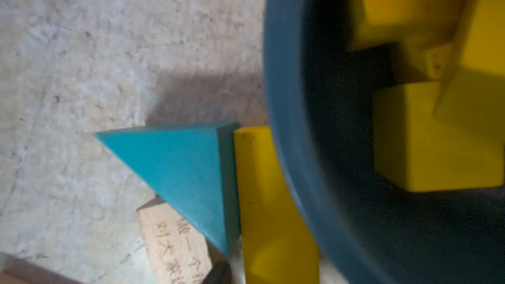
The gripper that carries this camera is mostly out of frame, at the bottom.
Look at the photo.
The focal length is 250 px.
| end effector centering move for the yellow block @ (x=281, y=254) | 0.3cm left, 0.8cm up |
